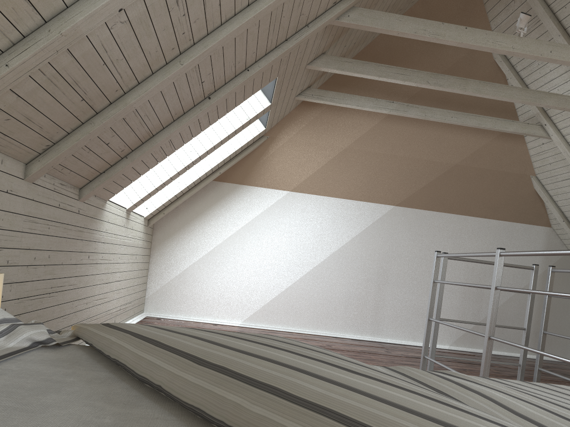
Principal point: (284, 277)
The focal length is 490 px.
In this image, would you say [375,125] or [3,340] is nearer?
[3,340]

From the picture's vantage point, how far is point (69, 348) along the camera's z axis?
72 centimetres

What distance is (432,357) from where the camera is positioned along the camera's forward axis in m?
3.28

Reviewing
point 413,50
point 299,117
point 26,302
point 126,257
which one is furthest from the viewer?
point 299,117

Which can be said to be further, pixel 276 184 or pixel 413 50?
pixel 276 184

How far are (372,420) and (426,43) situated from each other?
158 inches

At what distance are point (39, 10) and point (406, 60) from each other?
3.29 meters

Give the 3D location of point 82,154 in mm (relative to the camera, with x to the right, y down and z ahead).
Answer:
(-819, -498, 1981)

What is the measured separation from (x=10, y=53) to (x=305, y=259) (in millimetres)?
3532

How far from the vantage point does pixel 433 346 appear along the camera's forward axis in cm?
328

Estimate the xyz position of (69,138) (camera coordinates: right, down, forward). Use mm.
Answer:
(-766, -492, 1739)

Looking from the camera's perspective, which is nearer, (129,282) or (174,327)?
(174,327)

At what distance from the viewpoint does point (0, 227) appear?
1.60m

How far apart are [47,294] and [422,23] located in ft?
7.41

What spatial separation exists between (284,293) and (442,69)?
2.29m

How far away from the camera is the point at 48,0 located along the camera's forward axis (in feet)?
3.59

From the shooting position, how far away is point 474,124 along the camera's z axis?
12.5 ft

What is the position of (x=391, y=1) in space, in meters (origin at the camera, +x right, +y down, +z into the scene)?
(0.67, -1.73, 3.08)

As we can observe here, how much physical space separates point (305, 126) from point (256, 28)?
2.15 m

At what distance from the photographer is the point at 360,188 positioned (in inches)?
177

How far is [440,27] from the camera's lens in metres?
2.54

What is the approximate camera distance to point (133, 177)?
275cm

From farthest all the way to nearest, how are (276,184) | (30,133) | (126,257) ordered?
(276,184) → (126,257) → (30,133)
